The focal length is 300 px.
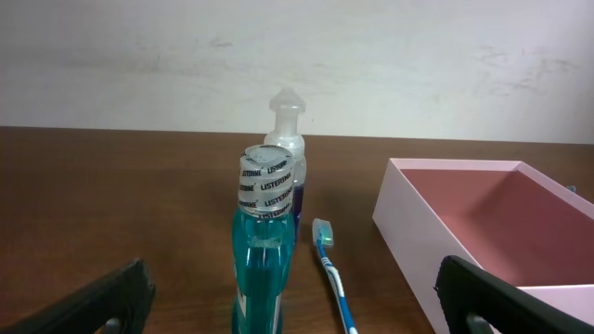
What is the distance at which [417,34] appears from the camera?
57.4 centimetres

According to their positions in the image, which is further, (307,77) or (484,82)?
(484,82)

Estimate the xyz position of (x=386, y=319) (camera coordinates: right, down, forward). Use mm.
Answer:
(83, 143, 282)

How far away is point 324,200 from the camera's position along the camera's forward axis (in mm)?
442

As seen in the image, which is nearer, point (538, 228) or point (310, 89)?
point (538, 228)

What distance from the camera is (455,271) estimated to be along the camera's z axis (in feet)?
0.282

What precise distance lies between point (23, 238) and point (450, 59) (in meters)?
0.734

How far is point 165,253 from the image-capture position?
1.068ft

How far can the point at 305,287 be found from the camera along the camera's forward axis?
306 mm

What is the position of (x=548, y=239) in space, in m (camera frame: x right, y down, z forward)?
(0.303, 0.087, 0.360)

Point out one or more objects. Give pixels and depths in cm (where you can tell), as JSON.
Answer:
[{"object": "teal mouthwash bottle", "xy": [264, 250], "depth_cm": 16.4}, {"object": "blue toothbrush", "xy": [331, 277], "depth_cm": 30.8}, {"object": "clear spray bottle", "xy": [289, 139]}]

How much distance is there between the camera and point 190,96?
57.1cm

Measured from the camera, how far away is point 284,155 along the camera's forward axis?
170mm

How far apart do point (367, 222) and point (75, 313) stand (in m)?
0.374

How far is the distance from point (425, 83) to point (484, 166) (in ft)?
0.962

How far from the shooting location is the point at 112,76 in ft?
1.752

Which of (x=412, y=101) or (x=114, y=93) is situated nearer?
(x=114, y=93)

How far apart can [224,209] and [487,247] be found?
0.347 metres
